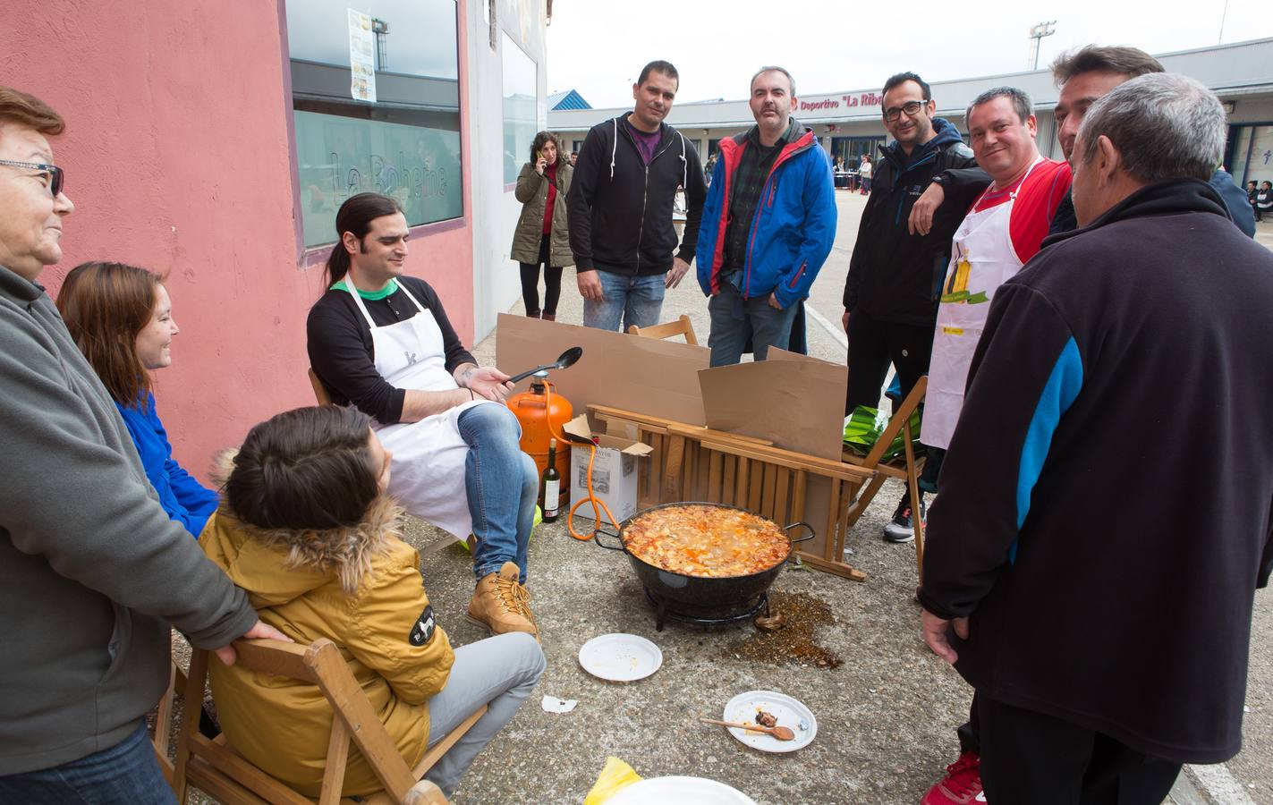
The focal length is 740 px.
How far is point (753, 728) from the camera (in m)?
2.40
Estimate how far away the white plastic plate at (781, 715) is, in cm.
250.8
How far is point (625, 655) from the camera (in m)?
2.79
